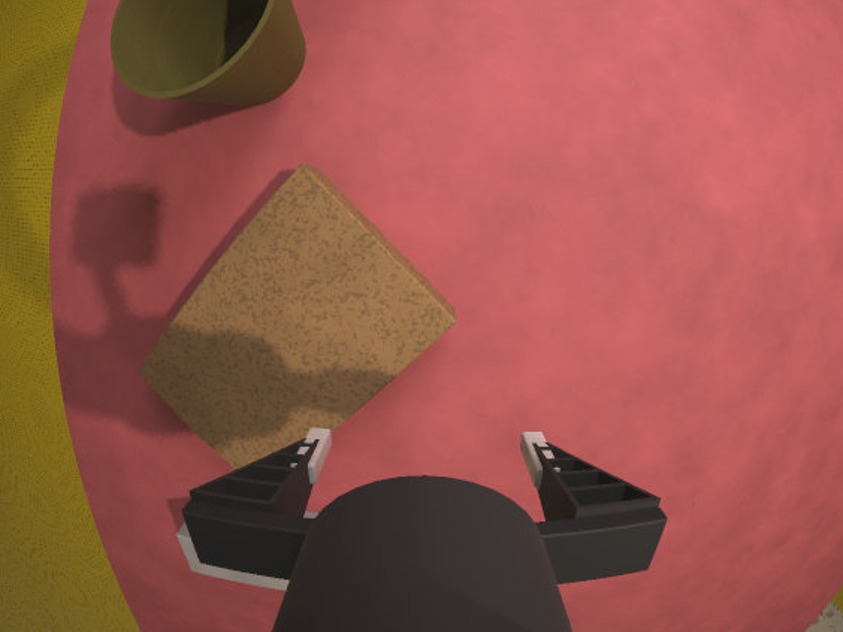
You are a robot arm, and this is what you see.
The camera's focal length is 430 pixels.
Quick one: fingertip distance to the box seen at [295, 324]?
(A) 4.3 inches
(B) 2.8 inches
Answer:
(A) 4.3 inches
Quick one: fingertip distance to the cup seen at [207, 26]?
(A) 22.4 inches
(B) 33.4 inches
(C) 10.1 inches
(D) 15.1 inches
Answer:
(C) 10.1 inches
Quick one: fingertip distance to point [836, 257]?
(A) 7.9 inches
(B) 4.3 inches
(C) 14.4 inches
(D) 26.5 inches
Answer:
(C) 14.4 inches
Quick one: fingertip distance to point [641, 308]?
(A) 20.5 inches
(B) 4.2 inches
(C) 12.0 inches
(D) 7.1 inches
Answer:
(D) 7.1 inches
Quick one: fingertip distance to point [93, 381]?
(A) 21.1 inches
(B) 11.9 inches
Answer:
(B) 11.9 inches
